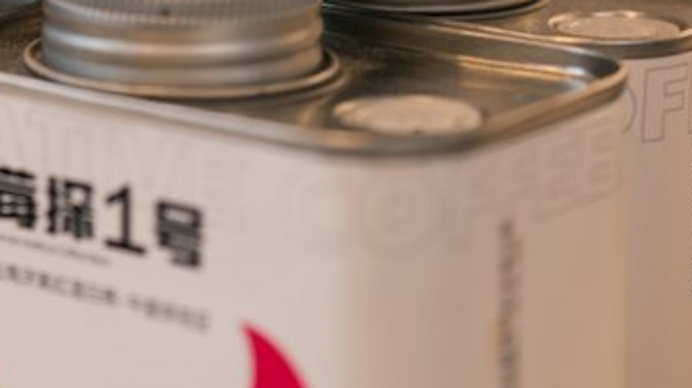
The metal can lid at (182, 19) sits 0.717 meters from the camera.
